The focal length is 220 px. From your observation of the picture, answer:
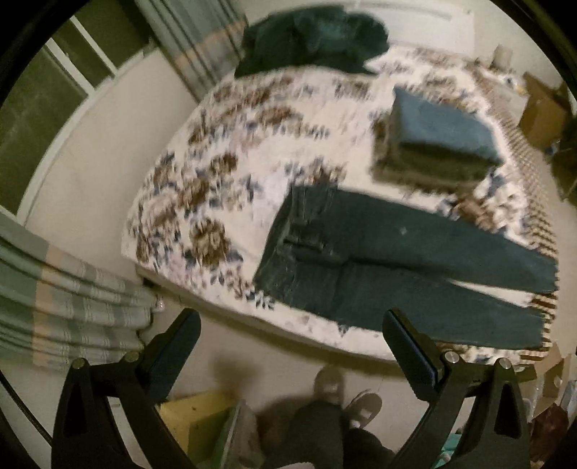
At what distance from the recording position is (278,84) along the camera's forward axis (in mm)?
876

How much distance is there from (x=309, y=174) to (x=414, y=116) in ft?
1.101

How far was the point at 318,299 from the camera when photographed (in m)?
0.500

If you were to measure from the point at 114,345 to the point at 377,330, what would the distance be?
1.311 m

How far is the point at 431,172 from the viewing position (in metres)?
0.424

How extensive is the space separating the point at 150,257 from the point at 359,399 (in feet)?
3.278

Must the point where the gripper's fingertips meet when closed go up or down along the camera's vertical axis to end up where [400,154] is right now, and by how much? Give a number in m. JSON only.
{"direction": "up", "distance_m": 0.230}

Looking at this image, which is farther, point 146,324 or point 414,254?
point 146,324

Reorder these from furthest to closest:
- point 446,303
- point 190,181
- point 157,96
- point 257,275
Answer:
point 157,96
point 190,181
point 257,275
point 446,303

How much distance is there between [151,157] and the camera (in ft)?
3.706

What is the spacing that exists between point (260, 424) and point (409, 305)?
87.8 cm

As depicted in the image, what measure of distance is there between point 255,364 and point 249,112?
1129 millimetres

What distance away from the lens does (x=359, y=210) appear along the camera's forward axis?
1.690 ft

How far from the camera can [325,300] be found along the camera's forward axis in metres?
0.495

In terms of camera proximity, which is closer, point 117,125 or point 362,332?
point 362,332

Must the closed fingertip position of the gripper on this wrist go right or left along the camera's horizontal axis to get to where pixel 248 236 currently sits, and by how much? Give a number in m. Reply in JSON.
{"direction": "left", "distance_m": 0.112}

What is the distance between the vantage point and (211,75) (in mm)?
1186

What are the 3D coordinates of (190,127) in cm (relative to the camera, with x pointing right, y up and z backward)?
(-51.1, 59.9, -94.5)

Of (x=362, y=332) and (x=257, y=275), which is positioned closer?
(x=362, y=332)

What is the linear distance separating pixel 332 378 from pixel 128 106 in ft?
5.805

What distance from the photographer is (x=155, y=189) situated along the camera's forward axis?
2.737 feet

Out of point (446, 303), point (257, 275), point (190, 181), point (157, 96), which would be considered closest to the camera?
point (446, 303)

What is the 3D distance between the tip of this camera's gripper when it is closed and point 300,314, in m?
0.398

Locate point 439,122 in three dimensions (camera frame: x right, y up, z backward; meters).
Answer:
(0.367, 0.295, -0.384)

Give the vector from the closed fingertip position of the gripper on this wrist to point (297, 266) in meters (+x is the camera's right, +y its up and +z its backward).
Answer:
(0.020, -0.023, -0.405)

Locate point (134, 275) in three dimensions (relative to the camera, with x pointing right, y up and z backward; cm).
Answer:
(-101.9, -21.8, -118.0)

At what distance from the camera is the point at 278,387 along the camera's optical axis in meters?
0.821
